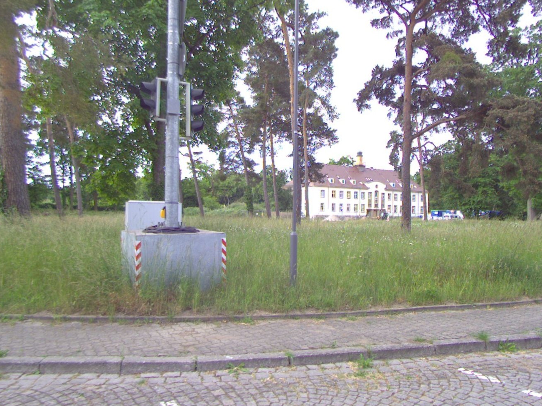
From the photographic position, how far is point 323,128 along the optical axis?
5602cm

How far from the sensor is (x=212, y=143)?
20.2m

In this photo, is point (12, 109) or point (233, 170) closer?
point (12, 109)

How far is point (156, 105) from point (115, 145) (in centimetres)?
1400

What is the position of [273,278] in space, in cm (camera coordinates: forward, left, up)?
(644, -3, -115)

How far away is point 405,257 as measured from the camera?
792 centimetres

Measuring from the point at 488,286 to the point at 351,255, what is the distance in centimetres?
235

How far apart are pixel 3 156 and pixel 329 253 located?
881 centimetres

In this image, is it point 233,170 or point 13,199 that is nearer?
point 13,199

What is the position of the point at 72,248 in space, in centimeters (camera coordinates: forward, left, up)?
(635, 313, -68)

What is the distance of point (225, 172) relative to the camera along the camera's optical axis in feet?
209

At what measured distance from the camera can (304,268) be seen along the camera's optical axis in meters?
6.52

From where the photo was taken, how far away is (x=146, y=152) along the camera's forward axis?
67.2 feet

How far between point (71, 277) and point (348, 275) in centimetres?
447

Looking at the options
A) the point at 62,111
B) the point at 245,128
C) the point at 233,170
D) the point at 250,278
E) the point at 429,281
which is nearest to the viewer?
the point at 250,278

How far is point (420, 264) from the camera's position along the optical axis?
24.7ft

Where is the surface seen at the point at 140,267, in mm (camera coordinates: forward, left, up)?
(5751, 1855, -884)

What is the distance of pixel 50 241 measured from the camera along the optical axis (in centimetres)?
642

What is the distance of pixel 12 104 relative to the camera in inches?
414

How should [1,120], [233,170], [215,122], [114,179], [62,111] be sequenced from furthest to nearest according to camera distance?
[233,170]
[215,122]
[114,179]
[1,120]
[62,111]

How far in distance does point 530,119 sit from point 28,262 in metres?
15.9

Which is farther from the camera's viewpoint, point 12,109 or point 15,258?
point 12,109

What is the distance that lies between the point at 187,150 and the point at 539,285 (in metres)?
43.5
